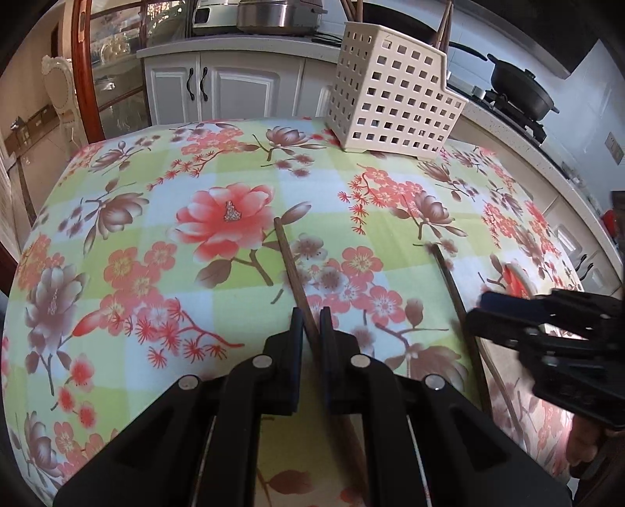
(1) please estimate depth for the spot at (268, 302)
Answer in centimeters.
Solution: 13.4 cm
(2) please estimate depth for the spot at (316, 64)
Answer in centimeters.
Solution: 43.8 cm
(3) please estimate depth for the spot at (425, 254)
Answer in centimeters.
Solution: 17.7 cm
